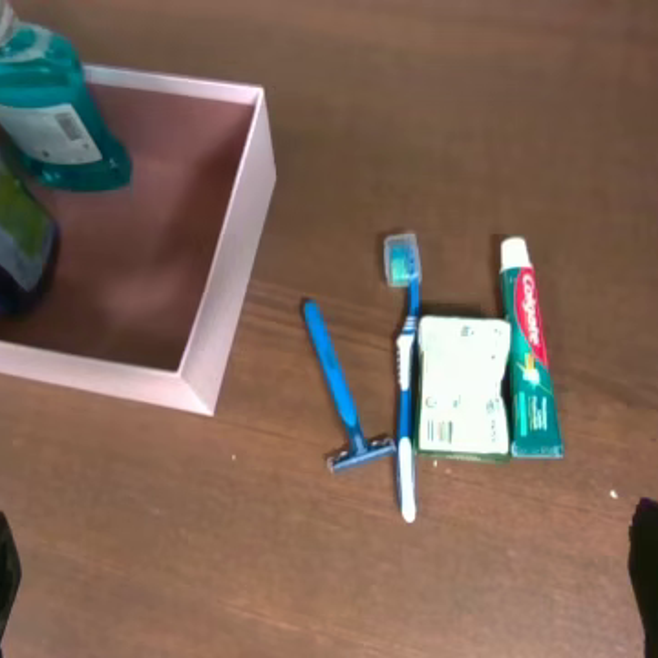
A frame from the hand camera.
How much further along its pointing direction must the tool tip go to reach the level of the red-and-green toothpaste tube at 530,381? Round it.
0.25 m
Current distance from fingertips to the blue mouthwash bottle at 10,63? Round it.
0.34 m
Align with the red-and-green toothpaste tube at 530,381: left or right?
Right
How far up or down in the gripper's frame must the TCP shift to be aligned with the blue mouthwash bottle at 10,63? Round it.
0.07 m up
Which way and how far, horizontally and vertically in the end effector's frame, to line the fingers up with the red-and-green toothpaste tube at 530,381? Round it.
0.14 m to the right and 0.11 m down
